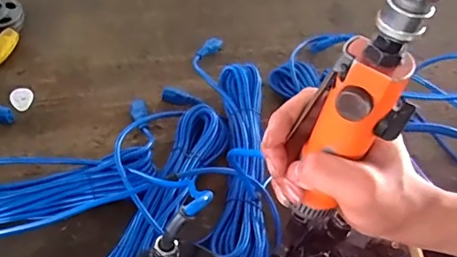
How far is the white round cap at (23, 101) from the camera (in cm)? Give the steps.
Edge pixels: (8, 99), (34, 99)
Physical size ~ 4.1 cm
Apparent size = 34 - 8 = 26 px
Focal length ~ 460 px
Depth = focal length * physical size / apparent size = 460 * 4.1 / 26 = 72.5 cm
